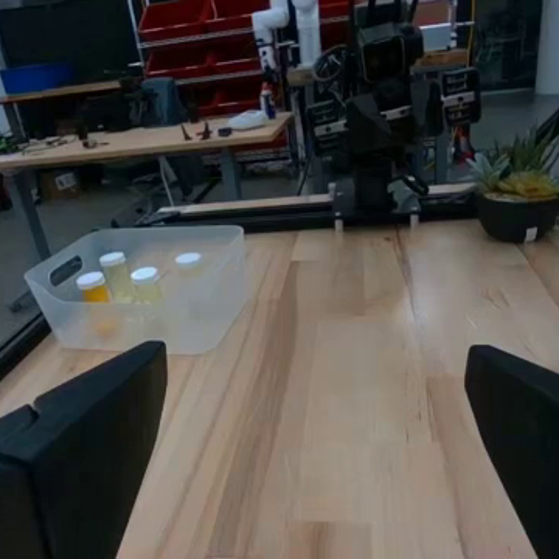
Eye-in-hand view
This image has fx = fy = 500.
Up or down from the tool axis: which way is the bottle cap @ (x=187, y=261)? Shift down.
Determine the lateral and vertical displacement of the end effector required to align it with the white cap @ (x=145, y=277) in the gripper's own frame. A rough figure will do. Move 14 centimetres to the left and 10 centimetres down.
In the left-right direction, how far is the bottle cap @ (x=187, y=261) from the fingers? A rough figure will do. Something like 11 centimetres to the left.
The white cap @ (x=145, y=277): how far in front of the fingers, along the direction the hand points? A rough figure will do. 36 centimetres along the approach axis.
